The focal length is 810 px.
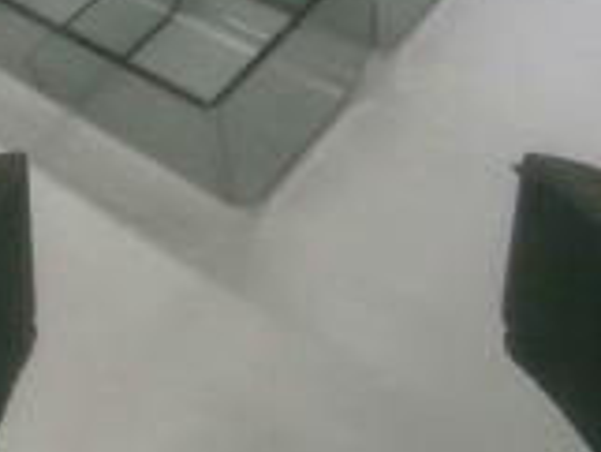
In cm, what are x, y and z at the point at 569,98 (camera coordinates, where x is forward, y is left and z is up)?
(21.2, -6.7, 3.3)

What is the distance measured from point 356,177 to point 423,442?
2.55 inches

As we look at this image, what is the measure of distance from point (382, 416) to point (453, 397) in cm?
1.5

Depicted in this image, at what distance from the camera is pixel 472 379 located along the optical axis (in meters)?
0.175

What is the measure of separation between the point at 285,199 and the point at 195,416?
5.6cm

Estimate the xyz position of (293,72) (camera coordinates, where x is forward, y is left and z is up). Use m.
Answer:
(0.176, 0.002, 0.033)

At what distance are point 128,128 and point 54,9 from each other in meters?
0.066

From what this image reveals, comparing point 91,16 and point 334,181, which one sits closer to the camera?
point 334,181

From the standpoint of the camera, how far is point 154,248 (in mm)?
192

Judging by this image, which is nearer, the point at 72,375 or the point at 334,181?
the point at 72,375

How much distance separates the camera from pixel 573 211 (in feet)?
0.293

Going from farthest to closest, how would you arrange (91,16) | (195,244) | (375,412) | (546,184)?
(91,16), (195,244), (375,412), (546,184)

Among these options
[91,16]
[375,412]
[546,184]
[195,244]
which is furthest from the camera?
[91,16]

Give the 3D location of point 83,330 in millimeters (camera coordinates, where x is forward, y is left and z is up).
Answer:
(182, 49, -24)

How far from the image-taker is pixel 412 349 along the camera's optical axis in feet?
0.585

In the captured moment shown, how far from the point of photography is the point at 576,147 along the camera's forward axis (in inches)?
8.06

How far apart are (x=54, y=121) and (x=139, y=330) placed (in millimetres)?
68

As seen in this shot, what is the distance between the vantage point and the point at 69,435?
6.67 inches

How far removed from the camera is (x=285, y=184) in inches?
7.89

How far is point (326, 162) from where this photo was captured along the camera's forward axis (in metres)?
0.204

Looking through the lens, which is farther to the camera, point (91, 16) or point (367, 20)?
point (91, 16)

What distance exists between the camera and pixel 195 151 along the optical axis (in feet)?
0.584
